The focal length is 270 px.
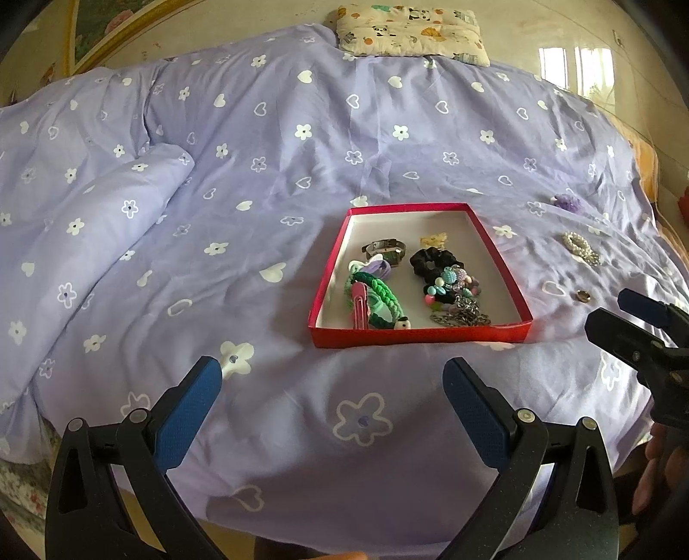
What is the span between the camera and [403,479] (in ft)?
0.441

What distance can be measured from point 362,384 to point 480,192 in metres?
0.486

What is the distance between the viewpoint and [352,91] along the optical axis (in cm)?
52.7

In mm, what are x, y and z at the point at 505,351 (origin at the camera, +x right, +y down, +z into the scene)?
(139, 54, 175)

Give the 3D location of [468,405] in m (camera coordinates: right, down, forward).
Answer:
(0.052, 0.046, 0.084)

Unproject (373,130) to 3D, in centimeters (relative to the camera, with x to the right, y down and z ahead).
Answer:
(10.1, -37.4, 56.7)

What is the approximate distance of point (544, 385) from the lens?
13.9 cm

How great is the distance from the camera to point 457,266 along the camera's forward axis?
0.274 m

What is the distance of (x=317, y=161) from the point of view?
0.583 m

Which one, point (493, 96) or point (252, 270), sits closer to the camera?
point (252, 270)

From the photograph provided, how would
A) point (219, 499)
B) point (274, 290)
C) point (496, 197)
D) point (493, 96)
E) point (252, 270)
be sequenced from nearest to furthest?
point (219, 499) → point (274, 290) → point (252, 270) → point (496, 197) → point (493, 96)

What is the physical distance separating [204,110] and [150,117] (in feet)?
0.742

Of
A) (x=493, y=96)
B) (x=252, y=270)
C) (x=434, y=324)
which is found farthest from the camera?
(x=493, y=96)

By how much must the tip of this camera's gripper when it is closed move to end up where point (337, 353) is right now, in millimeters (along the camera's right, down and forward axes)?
(5, 24, 91)

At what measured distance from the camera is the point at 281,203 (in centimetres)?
53.1

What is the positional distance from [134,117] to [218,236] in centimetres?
62.2

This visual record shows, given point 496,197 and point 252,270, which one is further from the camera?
point 496,197

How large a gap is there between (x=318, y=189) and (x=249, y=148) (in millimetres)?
243

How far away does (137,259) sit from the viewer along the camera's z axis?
43.0 cm

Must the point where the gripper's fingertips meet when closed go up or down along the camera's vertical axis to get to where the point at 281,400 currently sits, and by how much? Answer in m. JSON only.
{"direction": "down", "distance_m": 0.057}

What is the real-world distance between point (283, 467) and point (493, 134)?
31.52 inches

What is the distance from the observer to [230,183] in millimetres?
601

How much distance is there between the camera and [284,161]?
0.596m

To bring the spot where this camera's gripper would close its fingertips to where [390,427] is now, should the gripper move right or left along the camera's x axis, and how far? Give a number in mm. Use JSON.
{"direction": "right", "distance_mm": 40}

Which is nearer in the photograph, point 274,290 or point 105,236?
point 274,290

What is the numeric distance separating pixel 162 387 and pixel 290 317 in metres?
0.160

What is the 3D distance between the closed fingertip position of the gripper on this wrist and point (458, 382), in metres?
0.063
